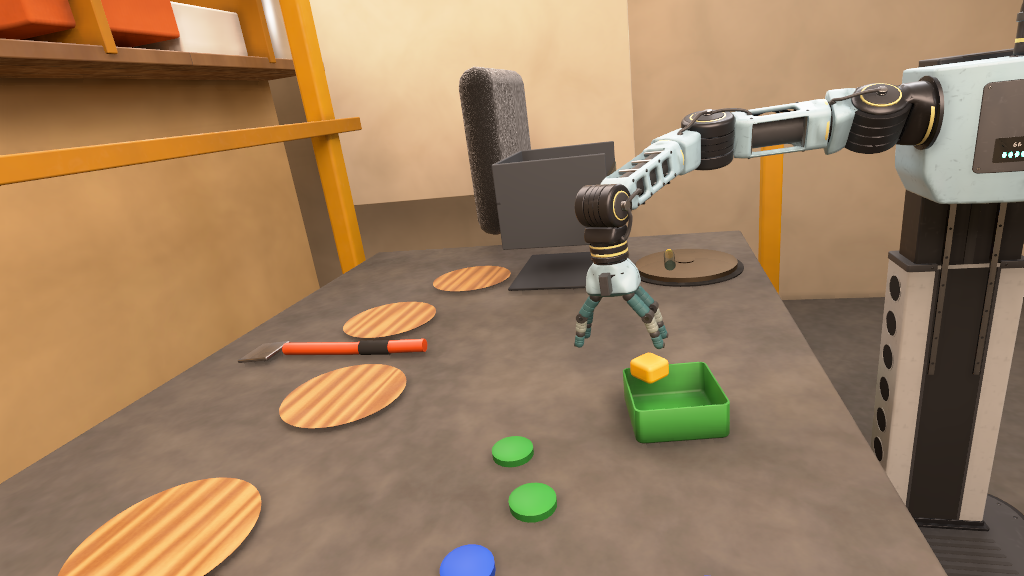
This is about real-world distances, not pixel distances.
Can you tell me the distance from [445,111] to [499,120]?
105.2 centimetres

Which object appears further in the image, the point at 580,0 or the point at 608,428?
the point at 580,0

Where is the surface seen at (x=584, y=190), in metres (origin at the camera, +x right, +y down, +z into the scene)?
(0.112, -0.150, 0.841)

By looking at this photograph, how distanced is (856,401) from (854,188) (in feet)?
4.488

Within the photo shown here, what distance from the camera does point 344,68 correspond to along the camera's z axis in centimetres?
277.5

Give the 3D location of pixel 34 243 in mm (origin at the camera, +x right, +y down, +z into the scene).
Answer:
(-1284, -120, 1470)

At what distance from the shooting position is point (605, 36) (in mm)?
2445

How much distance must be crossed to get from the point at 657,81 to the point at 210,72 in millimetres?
2250

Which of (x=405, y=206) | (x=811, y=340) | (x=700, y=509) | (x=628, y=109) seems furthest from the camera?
(x=405, y=206)

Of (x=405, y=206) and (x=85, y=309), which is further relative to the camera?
(x=405, y=206)

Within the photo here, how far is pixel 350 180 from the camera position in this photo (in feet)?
9.774

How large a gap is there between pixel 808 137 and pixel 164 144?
1373 millimetres

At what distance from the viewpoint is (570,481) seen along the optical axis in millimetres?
716

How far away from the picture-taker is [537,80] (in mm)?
2576

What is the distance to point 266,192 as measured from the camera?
7.715ft

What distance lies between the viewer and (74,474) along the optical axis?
88.1cm

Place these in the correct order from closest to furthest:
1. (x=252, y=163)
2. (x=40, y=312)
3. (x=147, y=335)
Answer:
(x=40, y=312) → (x=147, y=335) → (x=252, y=163)

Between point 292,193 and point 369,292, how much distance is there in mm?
1163

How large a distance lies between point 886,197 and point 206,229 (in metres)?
3.348

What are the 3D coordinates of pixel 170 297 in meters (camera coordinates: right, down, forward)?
(-1.169, 0.033, 1.871)

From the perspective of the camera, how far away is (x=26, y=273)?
1.449m

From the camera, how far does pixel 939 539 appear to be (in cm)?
127.6

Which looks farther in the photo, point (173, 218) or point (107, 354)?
point (173, 218)
